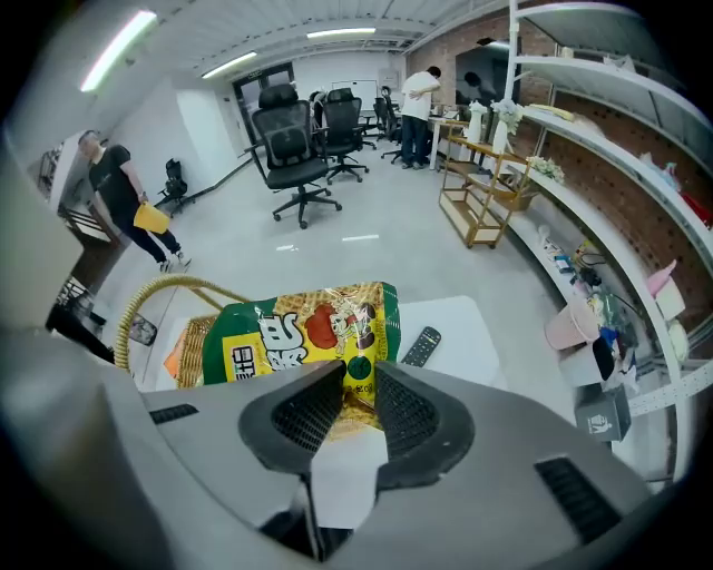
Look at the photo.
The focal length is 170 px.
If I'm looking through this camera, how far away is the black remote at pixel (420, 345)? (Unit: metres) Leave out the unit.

0.341

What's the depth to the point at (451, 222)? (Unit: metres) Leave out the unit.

1.314

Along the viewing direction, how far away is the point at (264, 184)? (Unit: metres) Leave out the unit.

2.290

